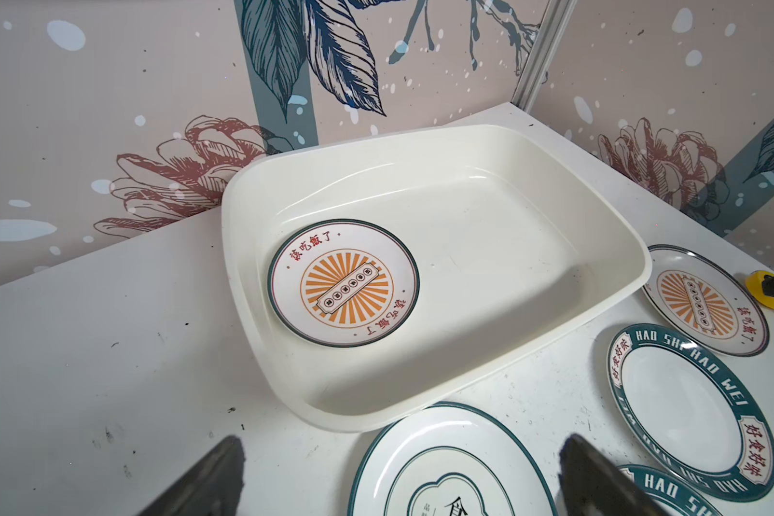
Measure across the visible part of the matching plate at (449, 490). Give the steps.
Real size ≈ 17.2 cm
Edges: (354, 481), (545, 481)
Size in the image = 545 − 354 = 191 px
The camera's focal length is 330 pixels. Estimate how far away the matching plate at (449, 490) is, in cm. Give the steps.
Depth = focal length × real size ÷ size in the image = 330 × 17.2 ÷ 191 = 29.7 cm
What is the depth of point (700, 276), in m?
0.519
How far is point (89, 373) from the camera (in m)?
0.309
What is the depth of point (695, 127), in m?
0.604
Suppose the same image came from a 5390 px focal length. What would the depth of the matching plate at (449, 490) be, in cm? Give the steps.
Depth = focal length × real size ÷ size in the image = 5390 × 17.2 ÷ 191 = 485.4 cm
